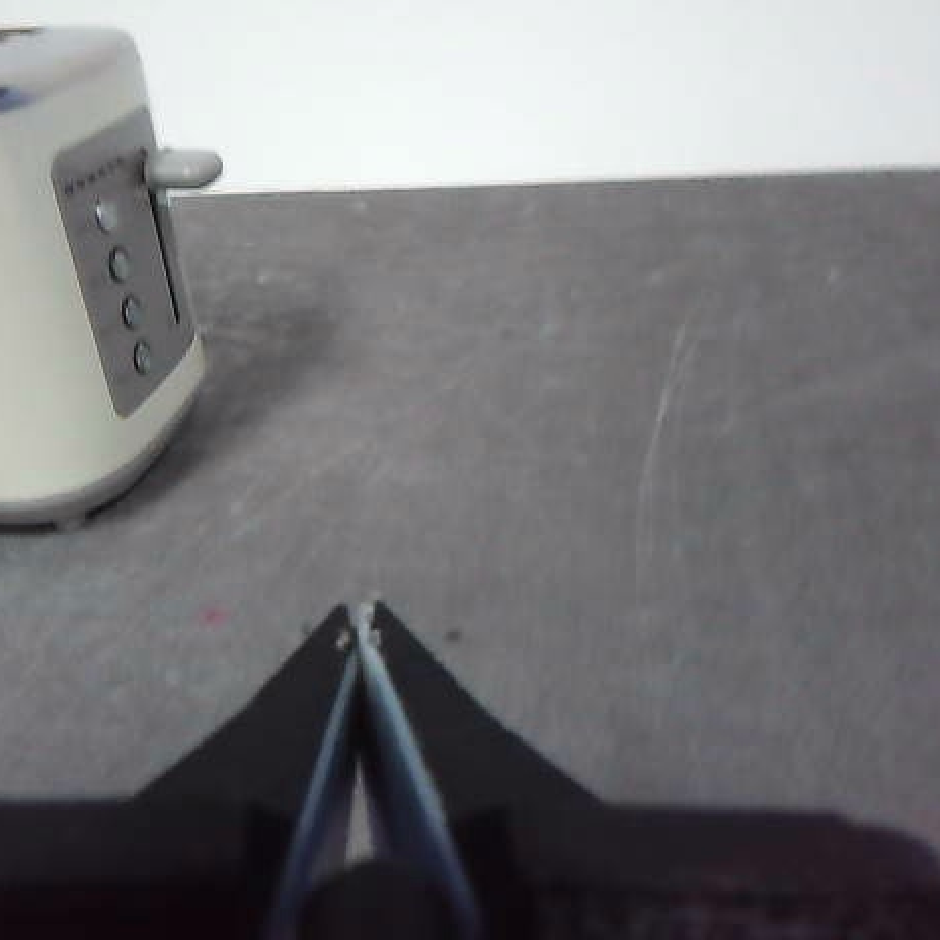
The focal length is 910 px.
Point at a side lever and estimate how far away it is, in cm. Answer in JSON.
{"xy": [185, 167], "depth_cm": 37.4}
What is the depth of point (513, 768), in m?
0.09
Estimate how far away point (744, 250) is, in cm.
58.1
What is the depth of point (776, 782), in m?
0.26
